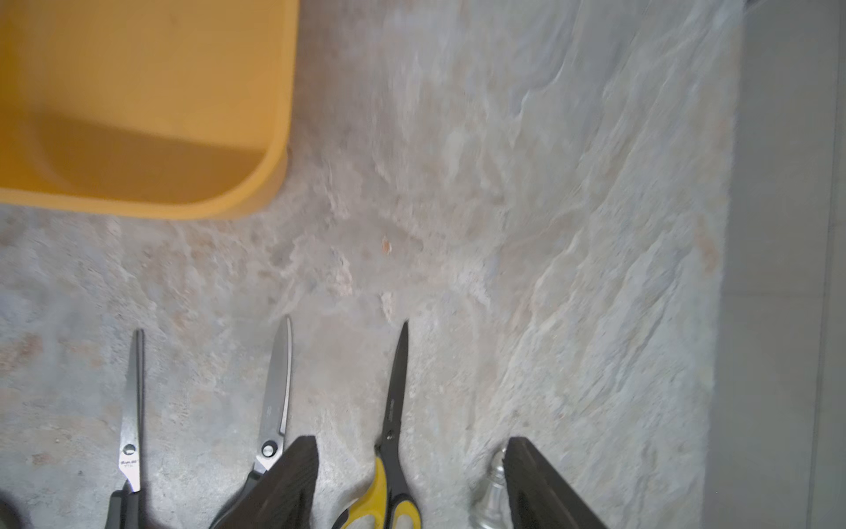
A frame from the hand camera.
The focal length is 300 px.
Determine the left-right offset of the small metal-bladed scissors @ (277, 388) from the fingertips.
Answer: Left: 0.095 metres.
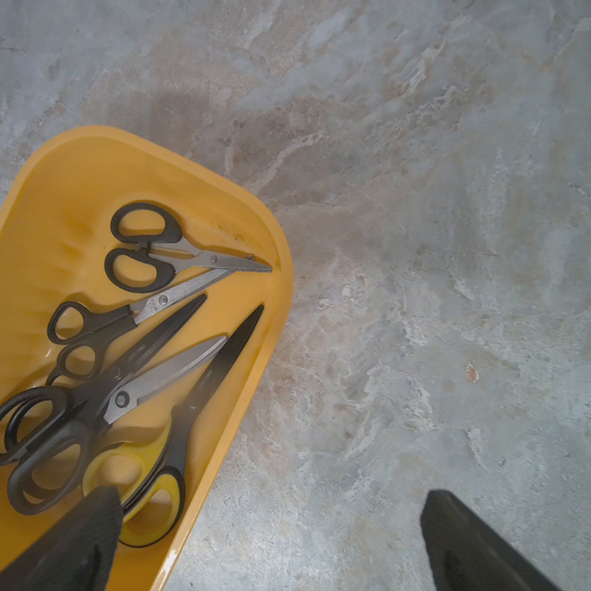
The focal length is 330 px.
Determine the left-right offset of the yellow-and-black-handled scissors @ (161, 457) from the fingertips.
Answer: Left: 0.076 metres.
